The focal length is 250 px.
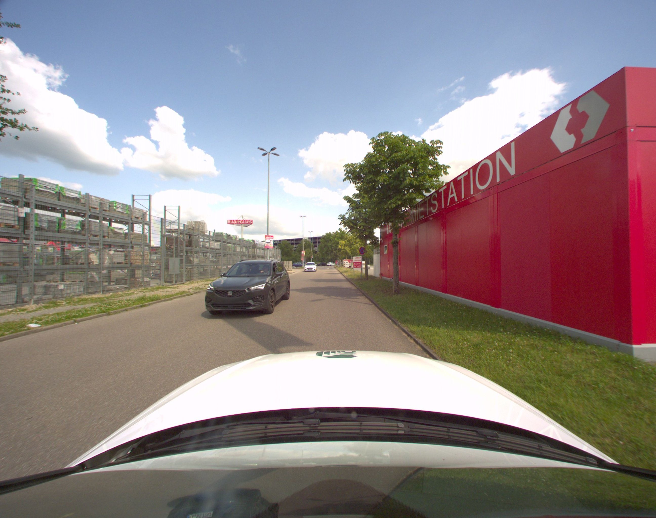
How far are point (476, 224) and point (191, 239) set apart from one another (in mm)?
18608

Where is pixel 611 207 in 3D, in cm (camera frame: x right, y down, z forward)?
(367, -65, 322)

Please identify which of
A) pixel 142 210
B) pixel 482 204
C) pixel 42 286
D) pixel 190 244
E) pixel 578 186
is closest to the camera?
pixel 578 186

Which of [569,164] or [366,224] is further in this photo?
[366,224]

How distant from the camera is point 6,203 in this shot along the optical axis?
358 inches

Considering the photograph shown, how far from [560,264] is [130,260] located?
1750cm

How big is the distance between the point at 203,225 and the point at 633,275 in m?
23.5

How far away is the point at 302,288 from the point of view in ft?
46.2

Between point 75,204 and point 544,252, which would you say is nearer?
point 544,252

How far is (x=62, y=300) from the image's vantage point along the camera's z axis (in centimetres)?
958

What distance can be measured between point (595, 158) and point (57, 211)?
17282mm

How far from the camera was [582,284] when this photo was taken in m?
3.60

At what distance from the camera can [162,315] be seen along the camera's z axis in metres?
7.35

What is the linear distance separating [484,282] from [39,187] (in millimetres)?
15010

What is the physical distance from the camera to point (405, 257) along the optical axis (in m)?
11.9

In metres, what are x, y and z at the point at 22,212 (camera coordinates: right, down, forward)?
(-10.85, -1.56, 8.58)

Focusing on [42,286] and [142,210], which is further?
[142,210]

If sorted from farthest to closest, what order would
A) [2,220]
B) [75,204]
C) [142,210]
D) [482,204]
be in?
[142,210]
[75,204]
[2,220]
[482,204]

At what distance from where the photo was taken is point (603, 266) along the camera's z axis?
3.33 m

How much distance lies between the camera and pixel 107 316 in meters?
7.64

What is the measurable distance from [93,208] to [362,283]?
45.6 feet

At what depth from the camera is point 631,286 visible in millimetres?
3092

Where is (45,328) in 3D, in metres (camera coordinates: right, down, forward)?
(-7.04, 1.72, 6.02)
